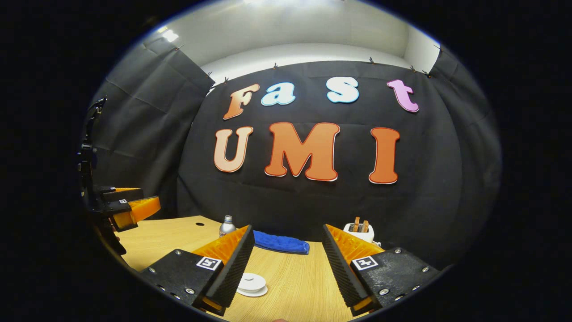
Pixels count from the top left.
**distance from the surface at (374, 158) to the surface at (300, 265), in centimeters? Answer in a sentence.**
They're about 59 centimetres apart.

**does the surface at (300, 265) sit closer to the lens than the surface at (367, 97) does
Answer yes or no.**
yes

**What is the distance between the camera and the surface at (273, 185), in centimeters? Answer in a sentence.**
That's 69 centimetres.

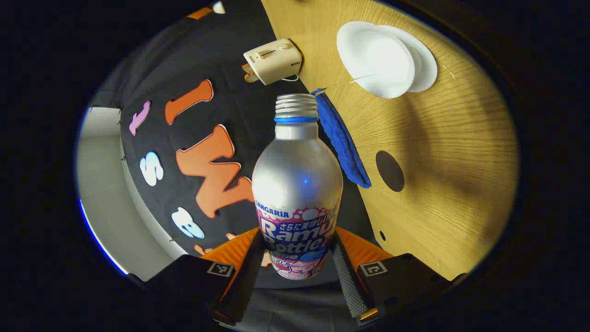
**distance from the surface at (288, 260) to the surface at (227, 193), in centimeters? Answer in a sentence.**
They're about 54 centimetres apart.

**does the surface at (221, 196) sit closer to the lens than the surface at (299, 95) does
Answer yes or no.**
no

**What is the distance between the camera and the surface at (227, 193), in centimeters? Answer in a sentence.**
That's 56 centimetres.

